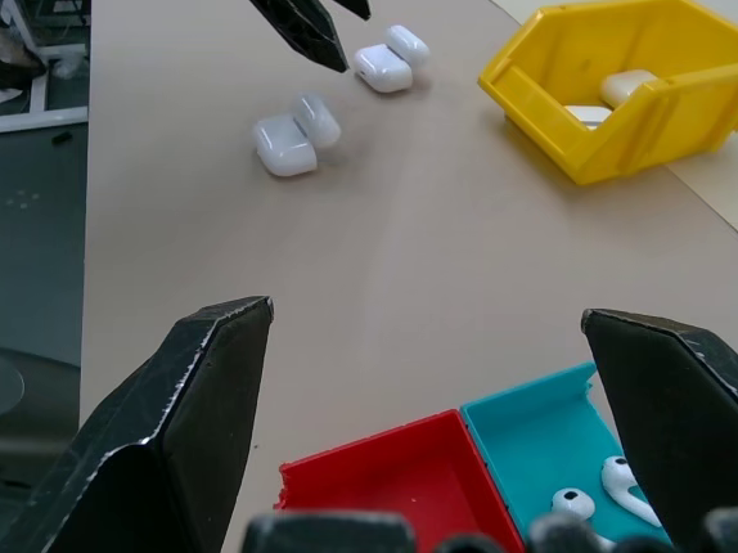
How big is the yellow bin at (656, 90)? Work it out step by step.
True size ≈ 15.2 cm
Opposite edges: (566, 5), (717, 148)
Size in pixels = √((717 − 566)² + (148 − 5)²) = 208 px
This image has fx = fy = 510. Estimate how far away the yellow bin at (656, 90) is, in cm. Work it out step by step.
Distance from the camera = focal length × true size / size in pixels = 510 × 15.2 / 208 = 37.3 cm
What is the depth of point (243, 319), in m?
0.084
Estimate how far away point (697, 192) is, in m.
0.352
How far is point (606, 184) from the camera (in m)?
0.350
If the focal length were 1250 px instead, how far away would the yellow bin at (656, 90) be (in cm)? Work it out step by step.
Distance from the camera = focal length × true size / size in pixels = 1250 × 15.2 / 208 = 91.3 cm
